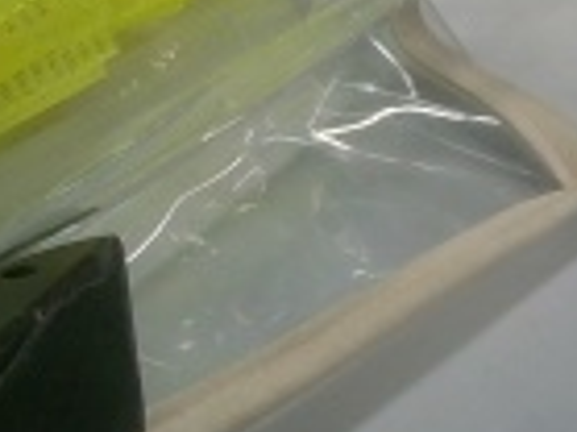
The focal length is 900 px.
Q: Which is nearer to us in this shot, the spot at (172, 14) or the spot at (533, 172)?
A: spot at (533, 172)
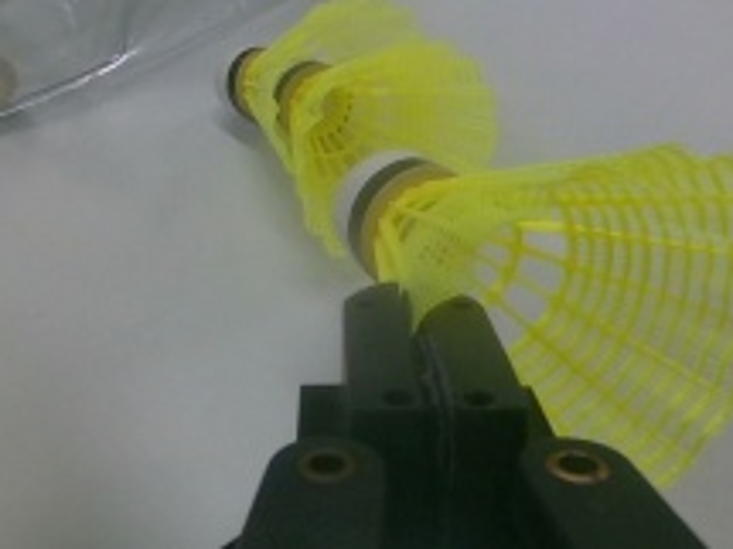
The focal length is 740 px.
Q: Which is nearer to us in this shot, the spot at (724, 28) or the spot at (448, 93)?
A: spot at (448, 93)
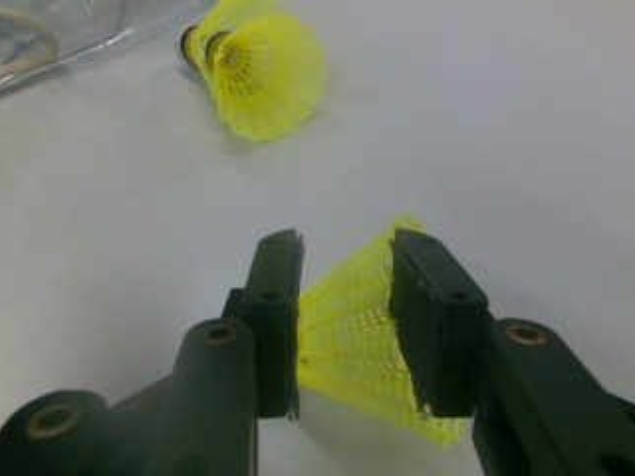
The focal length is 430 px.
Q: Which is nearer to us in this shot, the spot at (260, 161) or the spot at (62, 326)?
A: spot at (62, 326)
